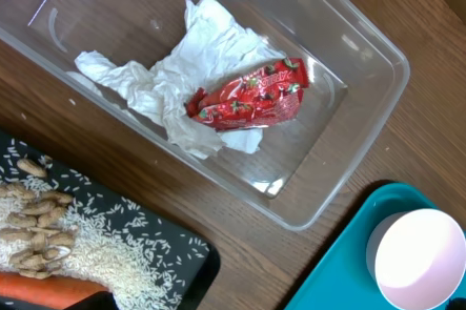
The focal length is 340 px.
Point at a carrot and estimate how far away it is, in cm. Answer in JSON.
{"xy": [55, 292], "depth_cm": 32.1}
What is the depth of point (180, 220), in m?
0.363
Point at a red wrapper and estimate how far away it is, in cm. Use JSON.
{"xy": [256, 101], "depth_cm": 30.9}
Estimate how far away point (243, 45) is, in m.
0.333
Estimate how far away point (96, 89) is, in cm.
32.7
